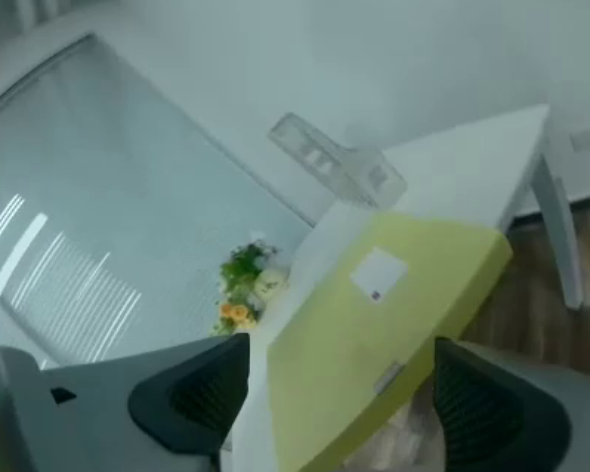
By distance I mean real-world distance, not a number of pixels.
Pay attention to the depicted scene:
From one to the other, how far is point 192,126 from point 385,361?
1179mm

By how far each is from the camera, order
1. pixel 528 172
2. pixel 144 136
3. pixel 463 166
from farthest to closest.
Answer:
pixel 144 136 > pixel 463 166 > pixel 528 172

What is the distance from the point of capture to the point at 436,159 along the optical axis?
373 millimetres

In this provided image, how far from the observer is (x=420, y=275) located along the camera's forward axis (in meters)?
0.198

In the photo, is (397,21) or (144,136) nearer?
(397,21)

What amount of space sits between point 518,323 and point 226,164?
55.10 inches

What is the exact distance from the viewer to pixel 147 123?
90.9 cm

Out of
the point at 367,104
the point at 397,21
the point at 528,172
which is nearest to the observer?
the point at 528,172

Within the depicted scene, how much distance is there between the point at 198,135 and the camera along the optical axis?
995 millimetres

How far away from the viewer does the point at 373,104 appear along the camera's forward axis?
0.734 metres

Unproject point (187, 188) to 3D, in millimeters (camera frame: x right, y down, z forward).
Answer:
(-478, -201, 950)

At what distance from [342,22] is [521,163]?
741 millimetres

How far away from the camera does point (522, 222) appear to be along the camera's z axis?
659mm

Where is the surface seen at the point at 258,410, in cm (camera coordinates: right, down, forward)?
(-7.9, 32.1, 36.3)

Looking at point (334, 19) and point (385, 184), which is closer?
point (385, 184)

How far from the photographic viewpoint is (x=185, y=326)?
843mm

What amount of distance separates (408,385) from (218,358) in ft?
0.550

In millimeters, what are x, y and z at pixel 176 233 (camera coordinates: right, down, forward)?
(-492, -9, 904)

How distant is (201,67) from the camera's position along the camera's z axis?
1022 millimetres

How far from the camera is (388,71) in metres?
0.607

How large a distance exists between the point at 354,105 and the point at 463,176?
0.663m

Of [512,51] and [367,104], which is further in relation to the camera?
[367,104]

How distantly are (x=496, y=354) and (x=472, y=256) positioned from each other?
13.6 cm
